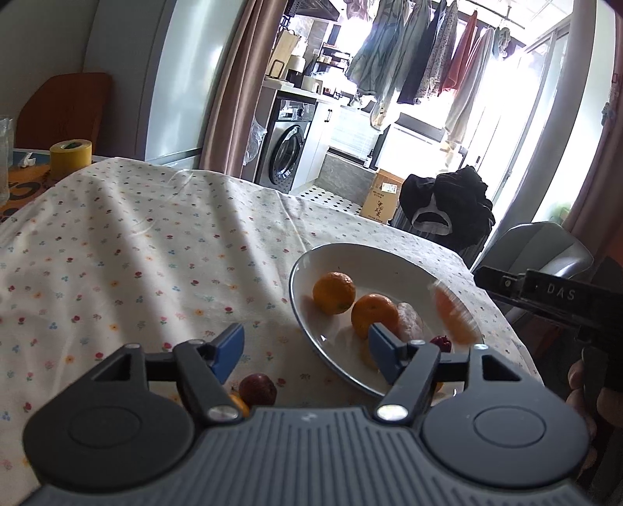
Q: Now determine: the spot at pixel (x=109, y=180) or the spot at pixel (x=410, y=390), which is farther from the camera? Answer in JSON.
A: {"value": "spot at pixel (x=109, y=180)"}
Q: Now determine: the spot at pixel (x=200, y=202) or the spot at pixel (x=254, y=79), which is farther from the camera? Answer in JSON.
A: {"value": "spot at pixel (x=254, y=79)"}
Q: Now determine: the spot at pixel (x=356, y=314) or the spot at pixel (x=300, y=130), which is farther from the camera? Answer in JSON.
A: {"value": "spot at pixel (x=300, y=130)"}
